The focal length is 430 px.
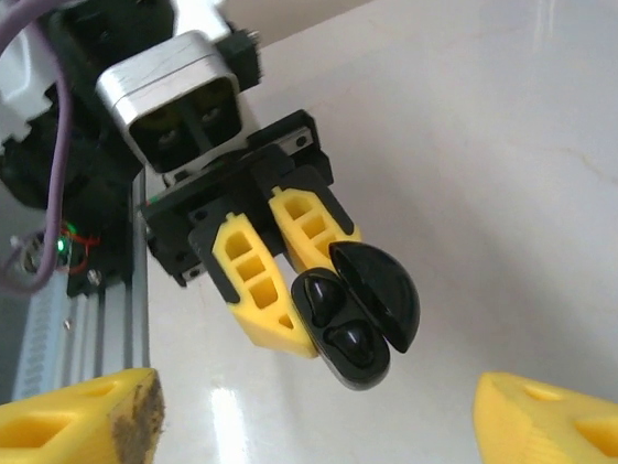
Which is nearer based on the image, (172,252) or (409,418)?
(172,252)

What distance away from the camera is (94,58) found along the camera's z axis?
0.22 meters

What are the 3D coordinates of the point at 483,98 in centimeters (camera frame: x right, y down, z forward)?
(18.1, -13.8, 44.7)

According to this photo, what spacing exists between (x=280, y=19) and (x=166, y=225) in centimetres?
60.4

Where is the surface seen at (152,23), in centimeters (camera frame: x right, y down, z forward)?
(-8.1, -10.8, 22.4)

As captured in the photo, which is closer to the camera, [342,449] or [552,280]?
[342,449]

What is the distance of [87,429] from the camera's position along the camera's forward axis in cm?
6.6

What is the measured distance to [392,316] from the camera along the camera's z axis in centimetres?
14.1

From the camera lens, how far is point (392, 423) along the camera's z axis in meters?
0.28

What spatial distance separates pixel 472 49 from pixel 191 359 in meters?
0.46

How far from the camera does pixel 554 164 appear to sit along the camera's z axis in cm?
37.2

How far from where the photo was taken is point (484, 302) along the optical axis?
316 mm

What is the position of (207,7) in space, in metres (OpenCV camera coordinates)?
(-0.038, -0.083, 0.160)

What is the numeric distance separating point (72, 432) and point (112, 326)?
0.38 metres

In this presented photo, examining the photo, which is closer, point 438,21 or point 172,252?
point 172,252

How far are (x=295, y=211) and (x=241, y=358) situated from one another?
7.62 inches

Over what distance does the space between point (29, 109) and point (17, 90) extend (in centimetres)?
1.5

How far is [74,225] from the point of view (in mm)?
457

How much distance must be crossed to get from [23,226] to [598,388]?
24.50 inches

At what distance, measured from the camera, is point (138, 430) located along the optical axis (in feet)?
0.27

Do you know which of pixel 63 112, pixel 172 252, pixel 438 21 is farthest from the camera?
pixel 438 21

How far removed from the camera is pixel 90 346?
0.40 m

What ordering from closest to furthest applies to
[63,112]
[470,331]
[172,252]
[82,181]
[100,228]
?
[172,252], [63,112], [470,331], [82,181], [100,228]
